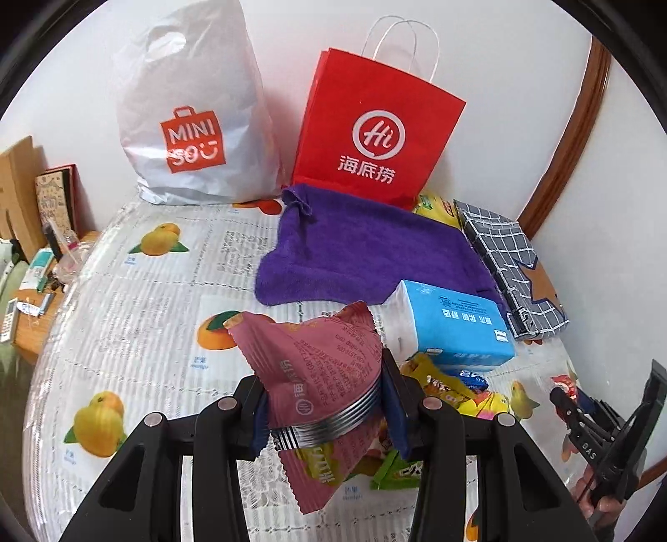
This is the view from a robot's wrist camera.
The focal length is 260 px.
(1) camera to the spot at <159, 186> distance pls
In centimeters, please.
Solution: 30.9 cm.
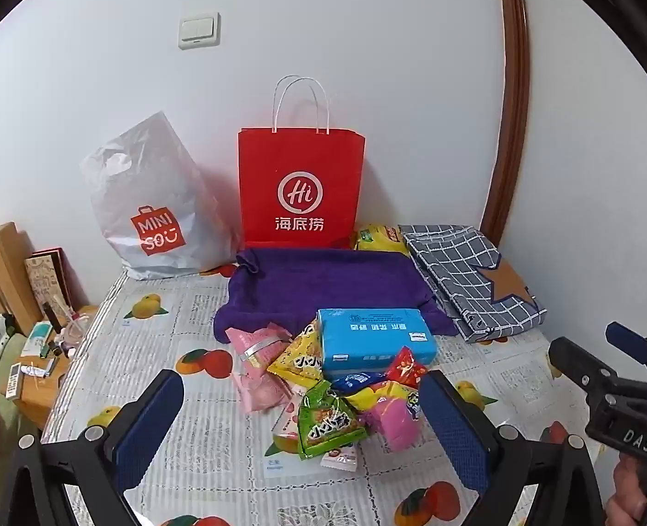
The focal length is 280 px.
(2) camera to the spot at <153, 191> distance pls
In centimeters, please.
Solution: 40.2 cm.
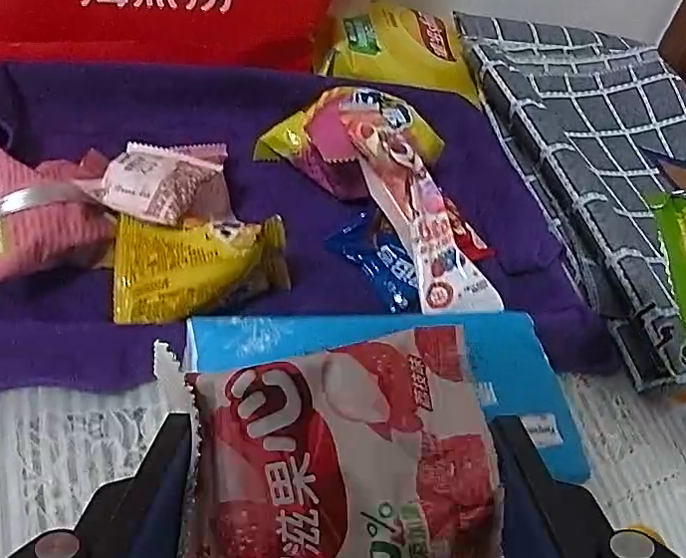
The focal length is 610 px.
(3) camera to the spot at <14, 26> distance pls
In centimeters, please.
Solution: 32.0 cm.
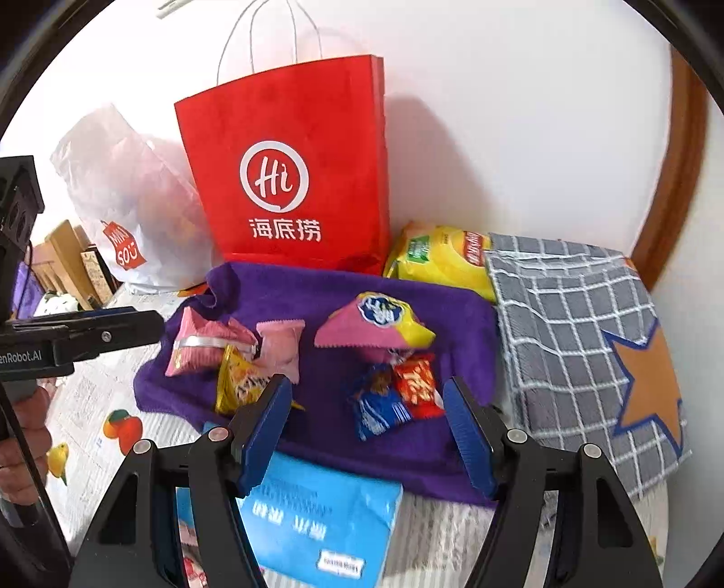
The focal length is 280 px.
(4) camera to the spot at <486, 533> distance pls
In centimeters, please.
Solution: 15.6 cm.
